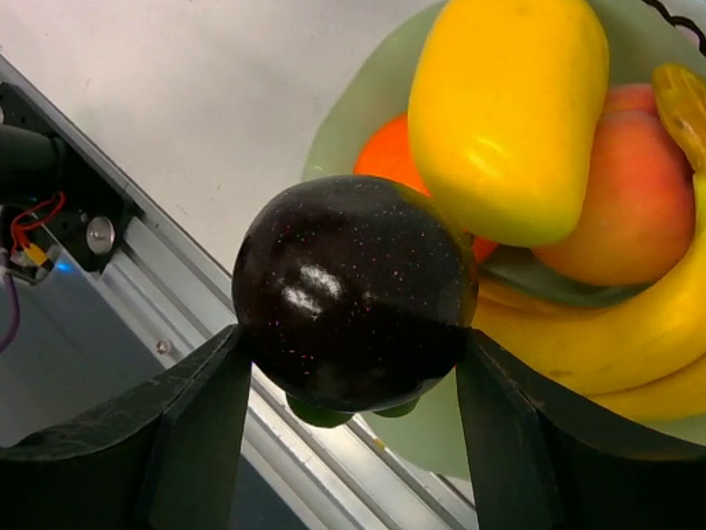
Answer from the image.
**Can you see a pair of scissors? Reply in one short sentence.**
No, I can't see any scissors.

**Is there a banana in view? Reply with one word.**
Yes

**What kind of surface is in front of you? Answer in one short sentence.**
It is a whitish tabletop with a metal rail along its edge.

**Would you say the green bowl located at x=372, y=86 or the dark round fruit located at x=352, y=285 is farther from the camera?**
The green bowl

